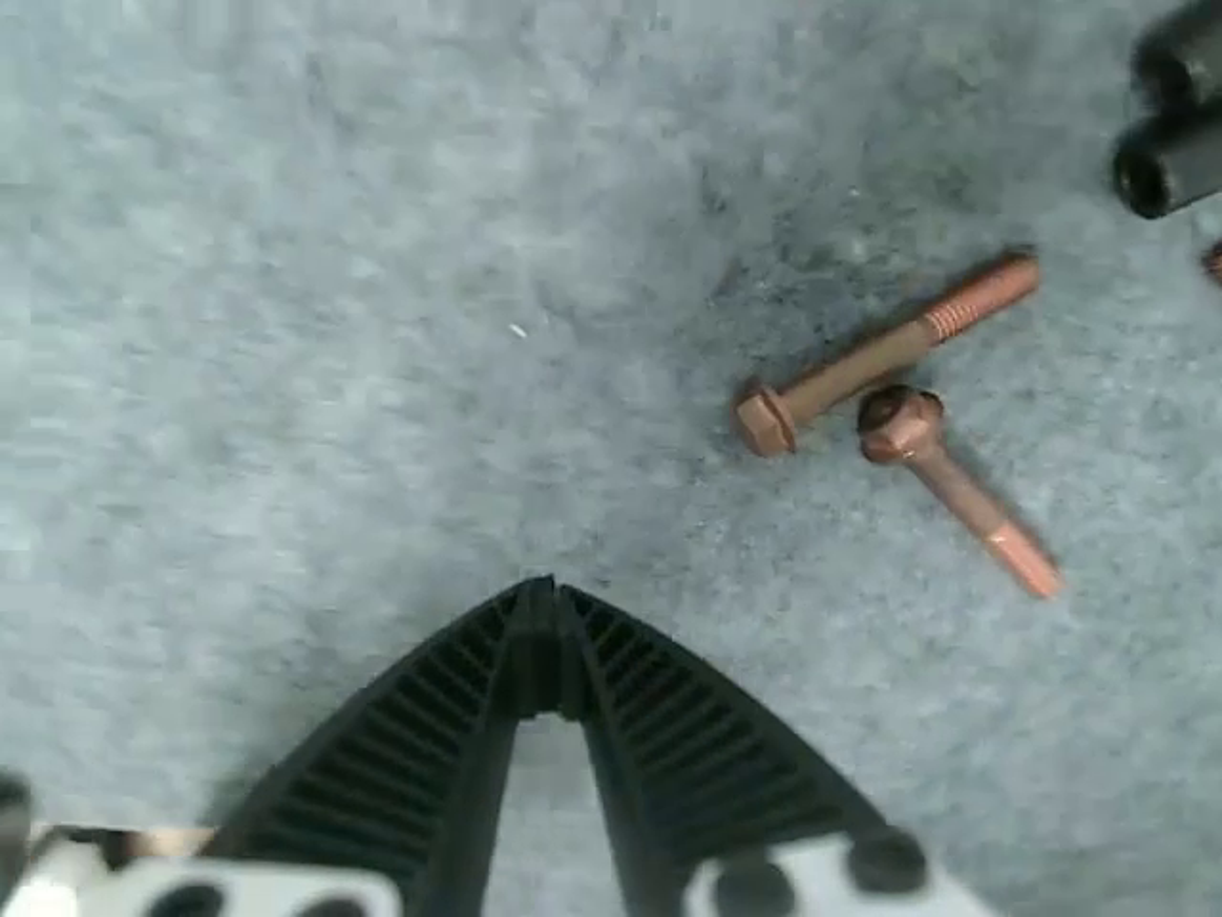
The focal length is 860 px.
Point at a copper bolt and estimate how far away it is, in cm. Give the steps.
Pixel: (770, 415)
Edges: (742, 433), (1037, 284)
Size in pixels = √((1037 − 742)² + (433 − 284)²) = 330 px
Real size ≈ 7.5 cm
Depth = focal length × real size / size in pixels = 860 × 7.5 / 330 = 19.5 cm
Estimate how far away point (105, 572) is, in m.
0.202
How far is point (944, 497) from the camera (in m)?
0.208
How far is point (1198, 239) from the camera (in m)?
0.202
